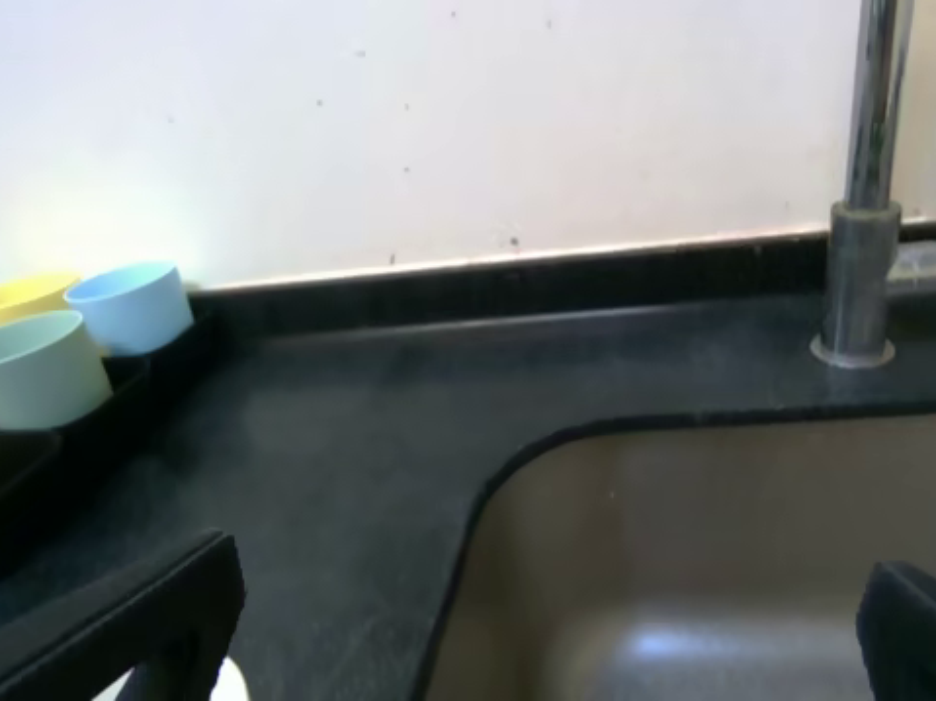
Prompt: Splitting the photo into two halves along a vertical line through the gripper, is the green cup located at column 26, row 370 missing from the left or right part?
Response: right

Prompt: Reading the objects left to right like words in a sentence, does the green cup come before or after the faucet?
Response: before

Prompt: To get the faucet out of the picture by the longest sideways route, do I slide it left or right?
Response: left

